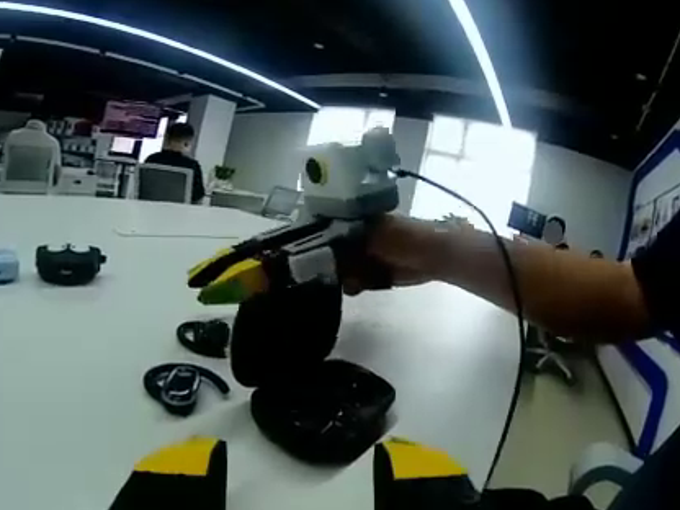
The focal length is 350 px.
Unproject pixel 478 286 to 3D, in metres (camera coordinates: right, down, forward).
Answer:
(0.129, 0.028, 0.302)

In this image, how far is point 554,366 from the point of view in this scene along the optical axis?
2635 mm

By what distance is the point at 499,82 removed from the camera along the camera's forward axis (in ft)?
9.94

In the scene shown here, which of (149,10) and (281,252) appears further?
(149,10)

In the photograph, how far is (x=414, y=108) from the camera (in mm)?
4913

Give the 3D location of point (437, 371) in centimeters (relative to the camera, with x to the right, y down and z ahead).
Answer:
(8.6, 9.9, 27.8)

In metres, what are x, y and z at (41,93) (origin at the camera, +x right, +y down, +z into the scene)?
(-5.251, -3.129, 3.988)

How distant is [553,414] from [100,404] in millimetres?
2415

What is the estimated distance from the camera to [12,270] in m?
0.21

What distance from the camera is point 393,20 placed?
281.2cm

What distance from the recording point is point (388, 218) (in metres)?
0.29

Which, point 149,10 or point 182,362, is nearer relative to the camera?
point 182,362

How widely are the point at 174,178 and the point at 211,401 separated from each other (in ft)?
7.33

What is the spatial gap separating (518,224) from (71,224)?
4.38 meters

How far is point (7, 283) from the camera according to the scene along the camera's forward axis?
0.20 m

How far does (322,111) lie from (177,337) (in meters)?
6.16

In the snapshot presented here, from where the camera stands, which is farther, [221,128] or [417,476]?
[221,128]

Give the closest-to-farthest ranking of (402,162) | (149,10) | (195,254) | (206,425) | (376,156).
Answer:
(206,425) < (376,156) < (195,254) < (149,10) < (402,162)

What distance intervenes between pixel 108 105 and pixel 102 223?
113.20 inches

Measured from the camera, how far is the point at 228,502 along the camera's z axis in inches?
4.09

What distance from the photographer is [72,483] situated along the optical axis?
7.9cm

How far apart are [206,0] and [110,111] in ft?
4.92

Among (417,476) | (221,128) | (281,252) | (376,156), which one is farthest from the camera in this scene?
(221,128)
